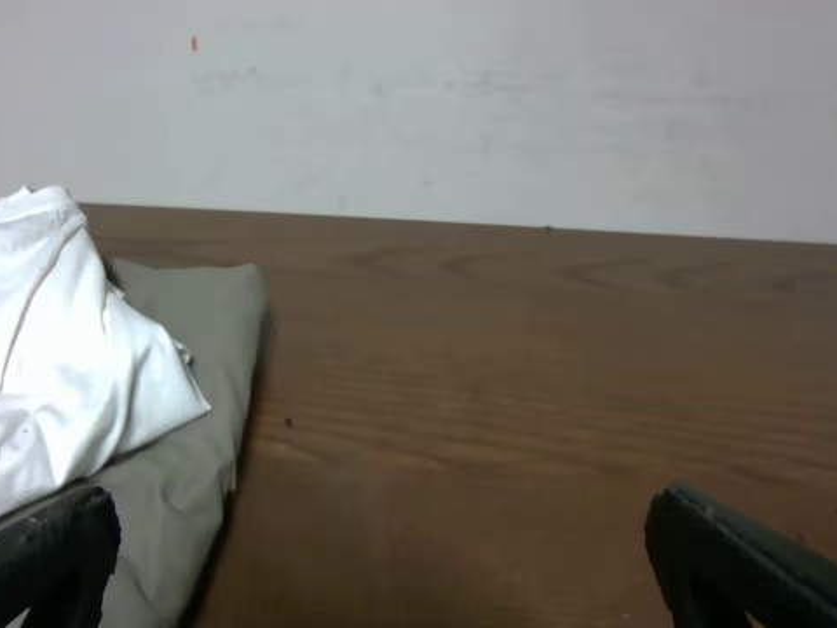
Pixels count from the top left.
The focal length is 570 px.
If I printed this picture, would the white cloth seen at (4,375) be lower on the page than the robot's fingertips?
no
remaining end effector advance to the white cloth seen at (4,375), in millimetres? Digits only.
142
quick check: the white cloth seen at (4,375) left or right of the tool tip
left
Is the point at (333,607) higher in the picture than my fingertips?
no
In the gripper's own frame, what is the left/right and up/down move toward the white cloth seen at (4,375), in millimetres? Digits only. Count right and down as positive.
(-170, 62)
